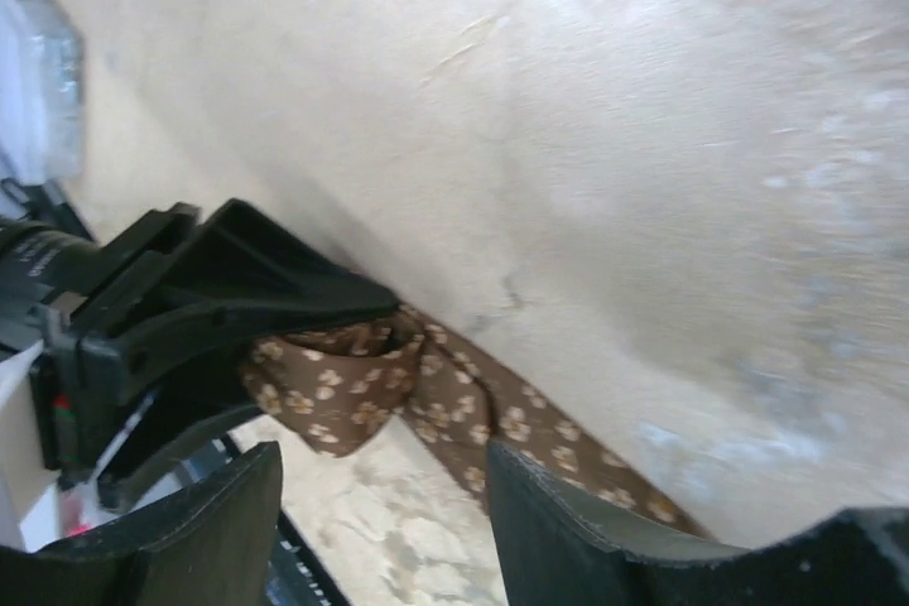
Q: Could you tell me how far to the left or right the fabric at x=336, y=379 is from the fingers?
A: 1.6 centimetres to the left, roughly.
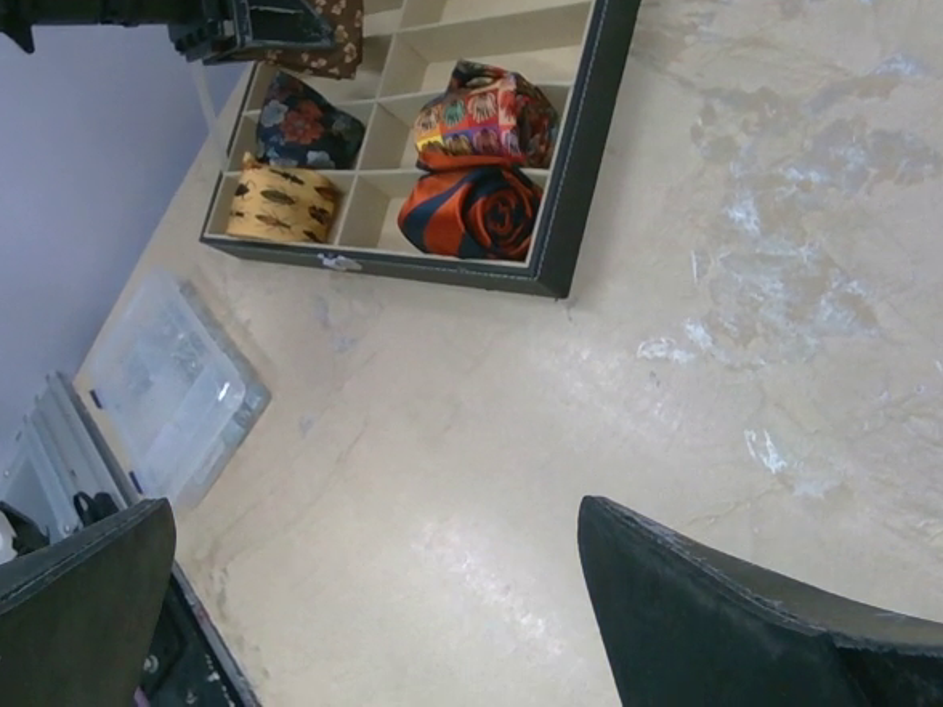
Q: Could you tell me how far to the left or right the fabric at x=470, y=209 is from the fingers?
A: 5.9 centimetres to the right, roughly.
